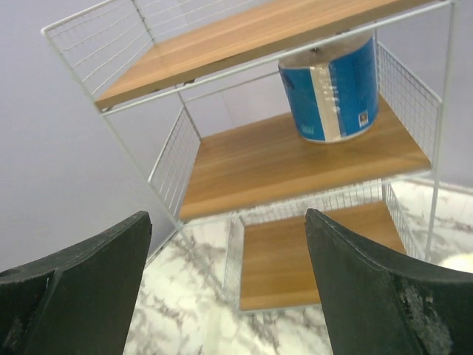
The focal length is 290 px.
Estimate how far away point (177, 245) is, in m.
0.69
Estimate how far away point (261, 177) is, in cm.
37.0
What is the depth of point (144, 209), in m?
0.70
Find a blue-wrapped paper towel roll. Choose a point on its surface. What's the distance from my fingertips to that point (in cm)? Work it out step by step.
Where the fingertips would meet: pixel (226, 217), depth ≈ 14.9 cm
Blue-wrapped paper towel roll: pixel (329, 80), depth ≈ 31.9 cm
Ahead = object depth - fingertip depth = 31.9 - 14.9 = 17.0 cm
Right of the fingertips ≈ 10.6 cm
Down from the fingertips ≈ -12.8 cm
Total distance = √(ahead² + right² + down²) = √(17.0² + 10.6² + (-12.8)²) = 23.8 cm
